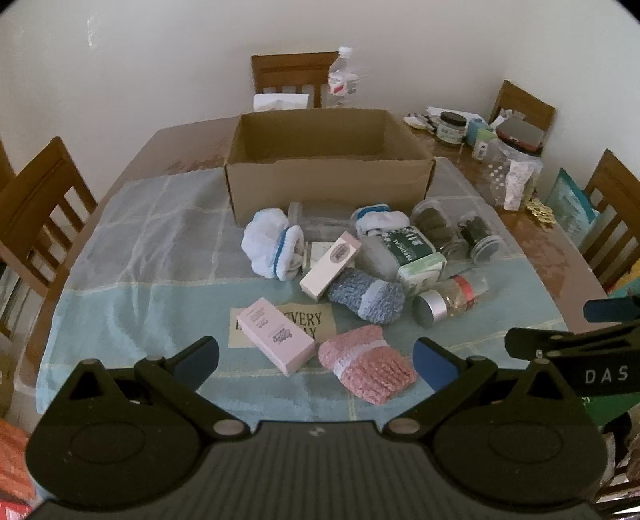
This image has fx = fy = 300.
Comparing the spot at (217,388) with the open cardboard box near (328,182), the object at greater depth is the open cardboard box near (328,182).
The image puts the green medical pack near (414,250) at a depth of 13.7 inches.
The image puts the spot at (213,269) at a depth of 14.9 inches.
In this image, the depth of the spot at (99,228) is roughly 17.2 inches.
Between the spot at (331,329) and the spot at (87,207), the nearer to the camera turns out to be the spot at (331,329).
The scene depth at the spot at (252,115) is 19.5 inches.
The direct distance between the green medical pack near (414,250) and the open cardboard box near (328,182) works out to 5.7 inches.
From where the picture was taken, the spot at (227,41) is about 37.7 inches away.
